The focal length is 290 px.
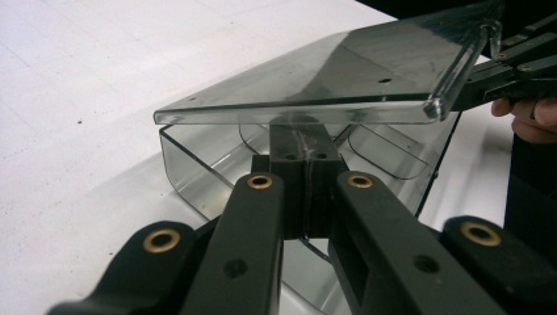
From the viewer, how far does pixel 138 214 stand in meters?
0.15

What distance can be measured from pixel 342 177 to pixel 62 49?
27.3 centimetres

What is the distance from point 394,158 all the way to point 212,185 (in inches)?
6.20

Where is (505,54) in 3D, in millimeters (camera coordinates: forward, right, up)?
(202, 161, 74)

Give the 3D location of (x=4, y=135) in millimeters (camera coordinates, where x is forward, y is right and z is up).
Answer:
(169, -164, 13)

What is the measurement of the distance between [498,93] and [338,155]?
174 mm

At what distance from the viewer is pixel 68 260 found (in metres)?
0.13

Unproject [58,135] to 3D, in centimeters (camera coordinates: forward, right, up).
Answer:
(17.7, -13.8, 1.4)

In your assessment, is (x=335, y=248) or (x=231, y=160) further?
(x=231, y=160)

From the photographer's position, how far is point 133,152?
0.18 metres

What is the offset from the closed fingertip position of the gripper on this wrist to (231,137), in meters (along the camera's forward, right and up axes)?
(0.101, -0.039, 0.010)

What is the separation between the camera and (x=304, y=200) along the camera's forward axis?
0.285 ft

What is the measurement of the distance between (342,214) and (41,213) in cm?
15.3

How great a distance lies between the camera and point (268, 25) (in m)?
0.36

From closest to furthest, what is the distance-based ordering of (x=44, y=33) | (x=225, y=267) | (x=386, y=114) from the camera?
(x=225, y=267) < (x=386, y=114) < (x=44, y=33)

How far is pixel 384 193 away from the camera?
0.07 meters

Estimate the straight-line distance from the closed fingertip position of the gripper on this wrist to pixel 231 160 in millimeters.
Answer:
94

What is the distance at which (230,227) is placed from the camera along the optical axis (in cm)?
6.2

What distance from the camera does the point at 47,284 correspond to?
0.403 feet

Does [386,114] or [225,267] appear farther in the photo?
[386,114]

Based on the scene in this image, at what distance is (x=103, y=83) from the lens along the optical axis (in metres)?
0.22

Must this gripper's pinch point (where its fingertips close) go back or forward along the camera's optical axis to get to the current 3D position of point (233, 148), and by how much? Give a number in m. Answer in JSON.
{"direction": "forward", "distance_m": 0.093}

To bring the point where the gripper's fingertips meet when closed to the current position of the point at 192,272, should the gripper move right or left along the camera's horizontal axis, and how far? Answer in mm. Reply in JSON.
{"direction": "left", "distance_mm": 23}

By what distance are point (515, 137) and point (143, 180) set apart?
35.7cm

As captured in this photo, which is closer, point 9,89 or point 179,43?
point 9,89

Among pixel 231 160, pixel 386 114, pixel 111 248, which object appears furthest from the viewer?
pixel 231 160

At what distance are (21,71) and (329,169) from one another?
0.25 m
